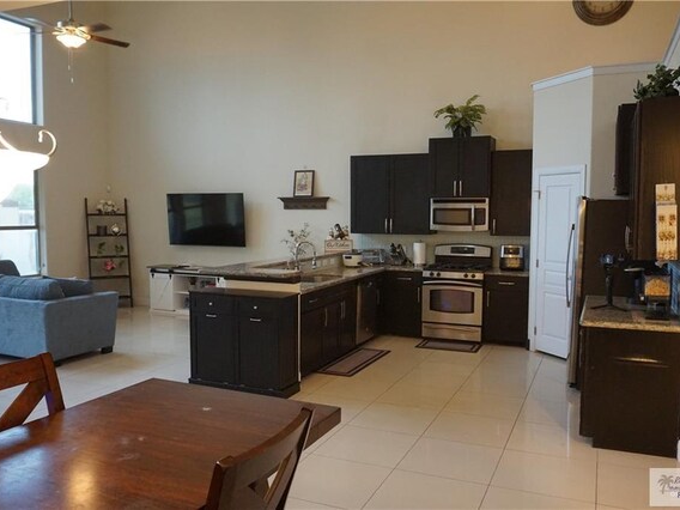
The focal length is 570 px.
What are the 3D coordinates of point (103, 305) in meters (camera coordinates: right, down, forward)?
(-2.72, 0.59, 6.61)

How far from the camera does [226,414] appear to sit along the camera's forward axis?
2.17 m

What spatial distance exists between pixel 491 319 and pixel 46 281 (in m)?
5.06

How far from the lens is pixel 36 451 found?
73.0 inches

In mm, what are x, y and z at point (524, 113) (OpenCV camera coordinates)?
(2351, -1802, 7141)

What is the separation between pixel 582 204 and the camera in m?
5.14

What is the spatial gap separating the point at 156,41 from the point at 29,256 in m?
4.10

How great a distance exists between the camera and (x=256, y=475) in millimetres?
1413

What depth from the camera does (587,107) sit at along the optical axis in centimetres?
578

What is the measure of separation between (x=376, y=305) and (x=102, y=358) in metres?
3.26

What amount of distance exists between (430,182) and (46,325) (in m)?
4.69

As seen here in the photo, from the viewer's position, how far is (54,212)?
9.30m

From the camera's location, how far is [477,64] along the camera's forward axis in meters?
7.36

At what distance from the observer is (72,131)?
379 inches

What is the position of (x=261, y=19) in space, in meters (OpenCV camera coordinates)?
(-1.20, -3.62, 8.76)

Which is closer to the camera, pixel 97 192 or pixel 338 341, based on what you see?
pixel 338 341

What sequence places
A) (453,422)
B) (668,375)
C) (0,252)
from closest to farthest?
1. (668,375)
2. (453,422)
3. (0,252)

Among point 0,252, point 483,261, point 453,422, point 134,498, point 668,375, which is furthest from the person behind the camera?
point 0,252

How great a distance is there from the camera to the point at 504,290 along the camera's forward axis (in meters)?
6.76

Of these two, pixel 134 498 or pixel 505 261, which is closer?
pixel 134 498

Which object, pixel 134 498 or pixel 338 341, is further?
pixel 338 341

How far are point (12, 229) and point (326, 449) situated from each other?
7190 mm

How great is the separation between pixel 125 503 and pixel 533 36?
7141 mm
